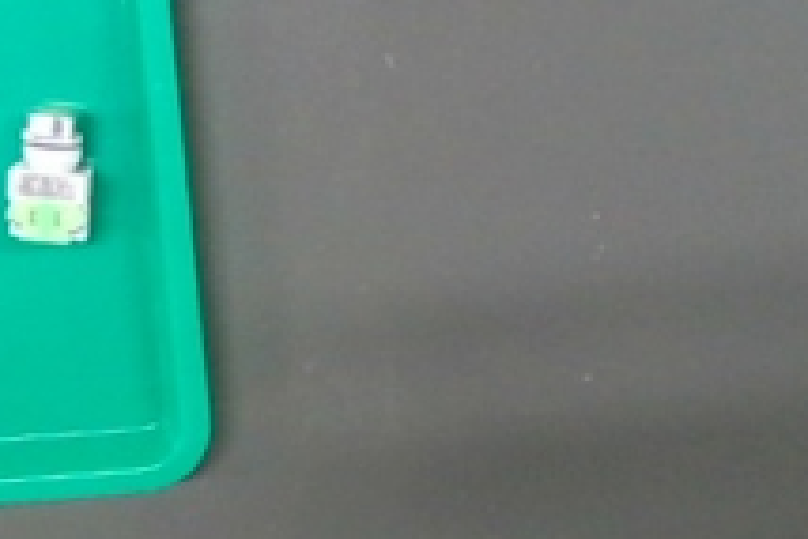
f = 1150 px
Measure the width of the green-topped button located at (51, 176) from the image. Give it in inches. ~1.6 in
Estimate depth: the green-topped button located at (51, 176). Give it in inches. ~21.4 in
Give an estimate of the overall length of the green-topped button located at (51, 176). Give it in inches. ~2.5 in
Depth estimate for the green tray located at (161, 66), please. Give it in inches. ~21.0 in
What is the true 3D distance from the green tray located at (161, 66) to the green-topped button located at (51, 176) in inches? ~2.9 in
